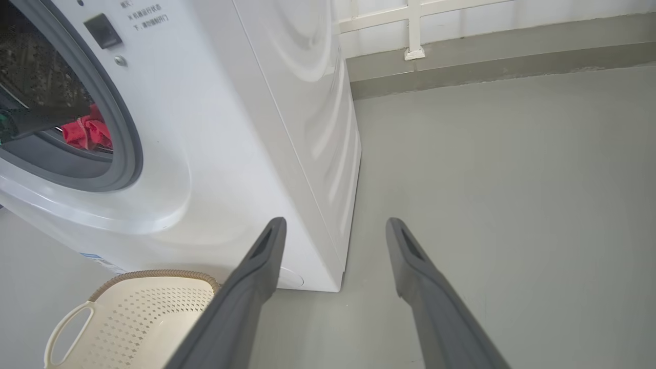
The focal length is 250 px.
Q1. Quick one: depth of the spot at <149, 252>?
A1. The depth of the spot at <149, 252> is 17.4 inches.

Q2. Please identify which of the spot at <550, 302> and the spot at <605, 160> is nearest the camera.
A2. Of the spot at <550, 302> and the spot at <605, 160>, nearest the camera position is the spot at <550, 302>.

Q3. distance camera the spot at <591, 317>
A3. Looking through the camera, the spot at <591, 317> is about 12.9 inches away.

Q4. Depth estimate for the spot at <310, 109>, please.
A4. Seen from the camera, the spot at <310, 109> lies at a depth of 12.7 inches.

